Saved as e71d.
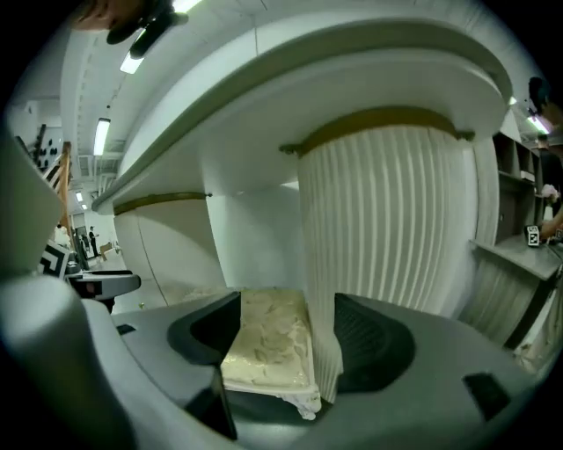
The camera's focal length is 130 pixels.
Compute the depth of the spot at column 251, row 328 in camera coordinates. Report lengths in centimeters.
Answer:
21.9
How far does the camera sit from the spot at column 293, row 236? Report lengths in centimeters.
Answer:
62.7
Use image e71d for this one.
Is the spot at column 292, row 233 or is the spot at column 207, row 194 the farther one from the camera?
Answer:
spot at column 292, row 233
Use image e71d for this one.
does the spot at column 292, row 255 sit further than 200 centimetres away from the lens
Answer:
No.
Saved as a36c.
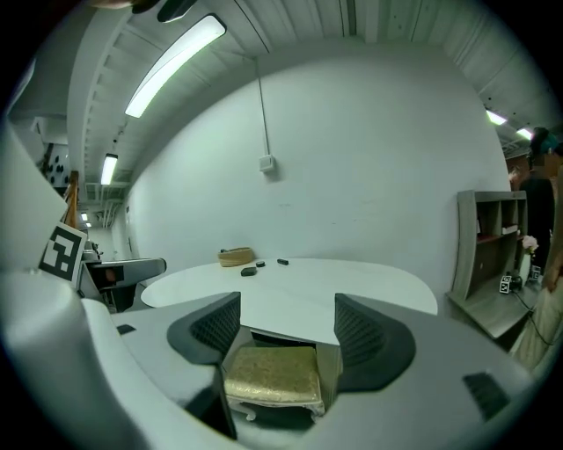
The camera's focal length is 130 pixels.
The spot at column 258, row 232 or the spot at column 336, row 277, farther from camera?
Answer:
spot at column 258, row 232
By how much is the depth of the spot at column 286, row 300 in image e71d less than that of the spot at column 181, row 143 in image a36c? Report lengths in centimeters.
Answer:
79.4
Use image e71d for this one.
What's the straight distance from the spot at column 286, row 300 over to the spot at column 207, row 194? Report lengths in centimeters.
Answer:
50.9
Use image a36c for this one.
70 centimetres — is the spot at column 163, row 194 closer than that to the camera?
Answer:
No.
